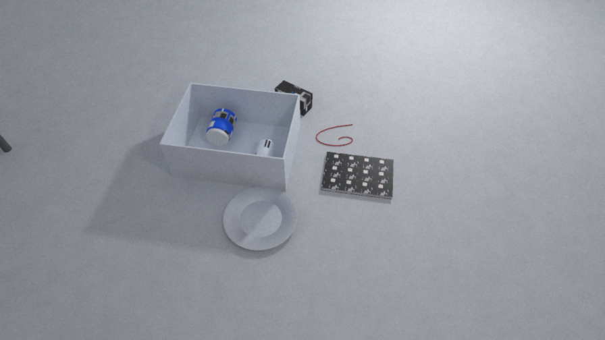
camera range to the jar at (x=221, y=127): 1.42 m
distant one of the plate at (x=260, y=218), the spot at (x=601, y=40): The spot at (x=601, y=40)
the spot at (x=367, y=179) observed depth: 1.37 m
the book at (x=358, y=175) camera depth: 1.38 m
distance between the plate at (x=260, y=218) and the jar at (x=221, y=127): 0.37 m
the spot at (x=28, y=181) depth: 1.38 m
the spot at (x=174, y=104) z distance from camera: 1.62 m
